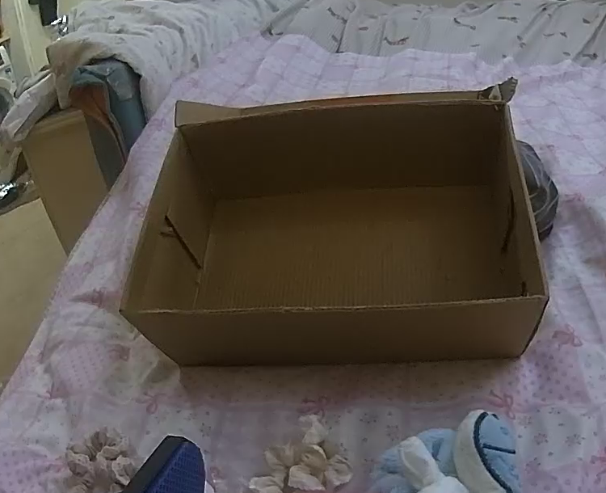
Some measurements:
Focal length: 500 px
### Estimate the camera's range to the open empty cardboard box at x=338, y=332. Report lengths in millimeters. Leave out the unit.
319

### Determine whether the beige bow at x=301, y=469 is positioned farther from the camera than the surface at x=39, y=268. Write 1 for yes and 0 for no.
0

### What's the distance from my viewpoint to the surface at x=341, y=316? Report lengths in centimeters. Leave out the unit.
30.2

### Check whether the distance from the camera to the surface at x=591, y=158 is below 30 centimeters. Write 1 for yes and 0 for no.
0

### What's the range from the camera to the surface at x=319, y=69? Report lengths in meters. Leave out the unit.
0.988

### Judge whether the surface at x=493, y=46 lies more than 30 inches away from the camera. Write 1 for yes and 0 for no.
1

